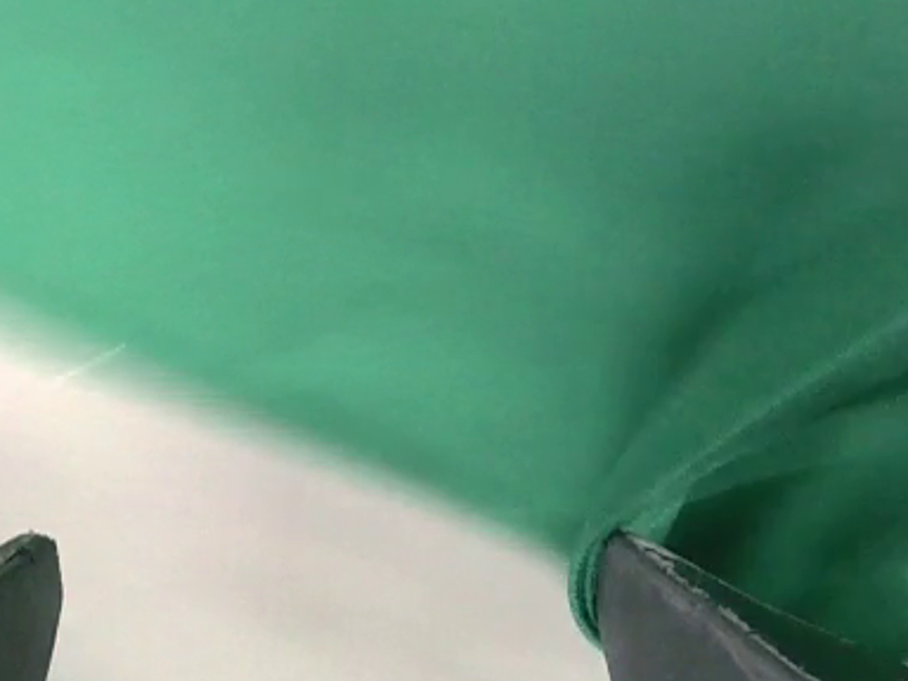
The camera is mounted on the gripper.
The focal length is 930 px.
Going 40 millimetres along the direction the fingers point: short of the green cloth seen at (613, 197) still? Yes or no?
Yes.
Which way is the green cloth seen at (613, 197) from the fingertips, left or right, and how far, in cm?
5.4 right
